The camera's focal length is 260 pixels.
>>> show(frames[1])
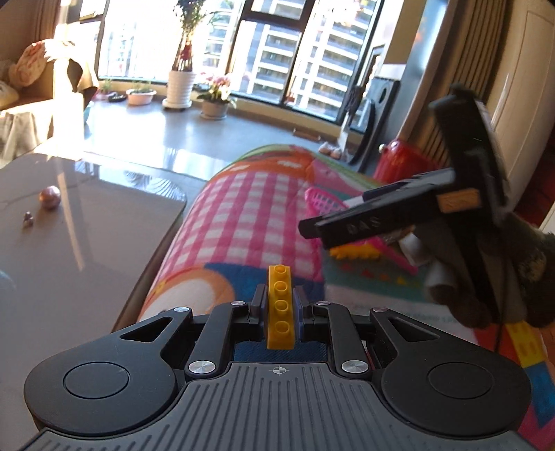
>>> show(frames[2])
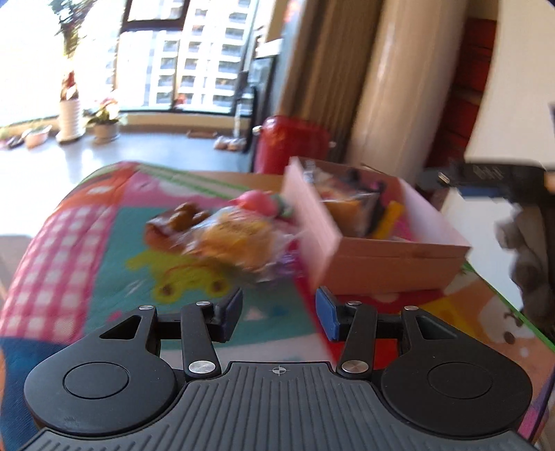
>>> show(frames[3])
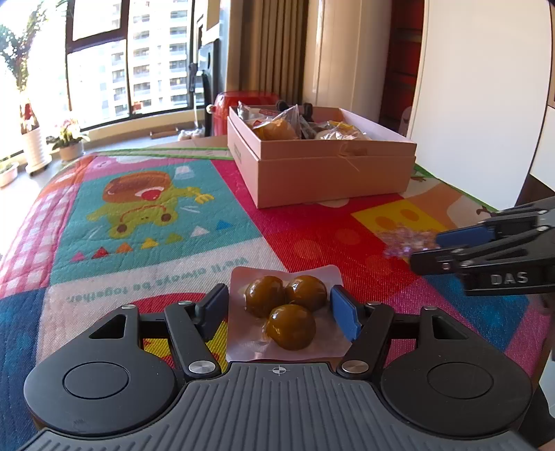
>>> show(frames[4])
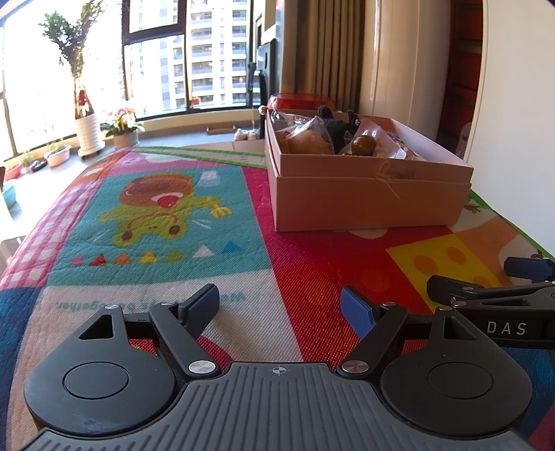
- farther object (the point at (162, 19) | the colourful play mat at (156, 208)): the point at (162, 19)
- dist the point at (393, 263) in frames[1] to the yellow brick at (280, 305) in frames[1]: 21.4 cm
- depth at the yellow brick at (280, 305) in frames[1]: 12.0 cm
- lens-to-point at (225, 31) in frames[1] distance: 217.2 cm
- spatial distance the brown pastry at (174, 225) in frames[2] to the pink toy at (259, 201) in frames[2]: 10.3 cm
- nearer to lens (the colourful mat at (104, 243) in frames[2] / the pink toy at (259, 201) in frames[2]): the colourful mat
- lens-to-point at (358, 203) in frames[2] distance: 27.0 cm
